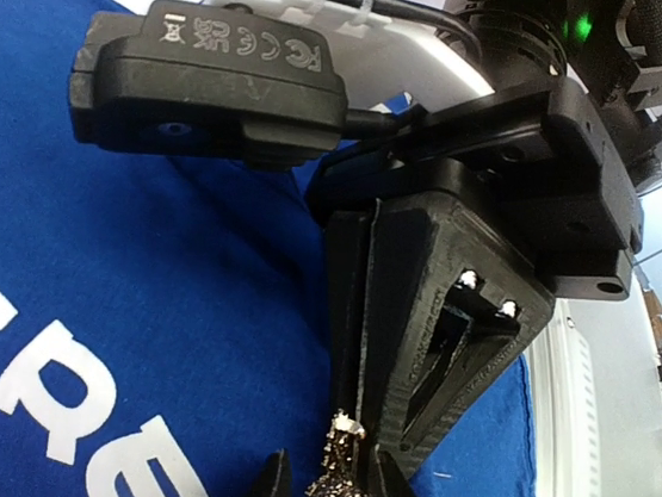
The distance between the lens and point (209, 57) is 6.3 cm.
Measured from the camera, the closer of point (453, 169) and point (508, 485) is point (453, 169).
Along the camera's viewing axis, point (530, 299) is 10.5 cm out.
distance from point (530, 299) to point (453, 169) is roughly 4.6 cm
Measured from the camera, point (4, 110) is 9.6 cm away.
